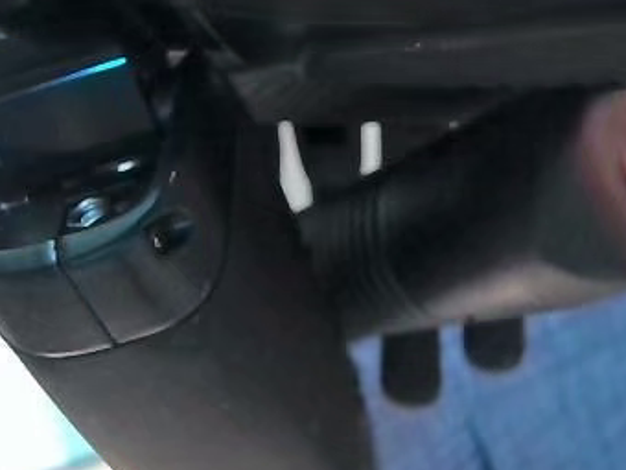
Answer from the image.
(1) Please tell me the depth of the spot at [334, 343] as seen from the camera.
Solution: The spot at [334, 343] sits about 0.070 metres away.
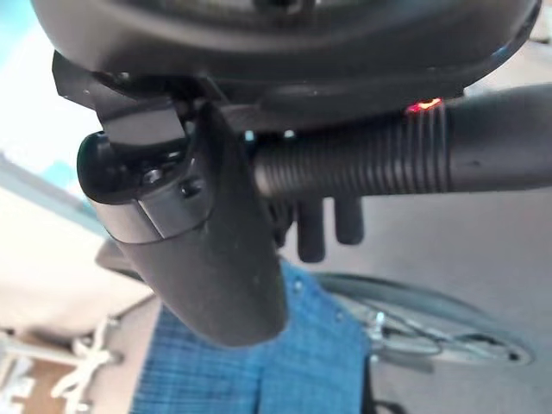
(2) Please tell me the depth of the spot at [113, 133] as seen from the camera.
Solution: The spot at [113, 133] sits about 0.050 metres away.
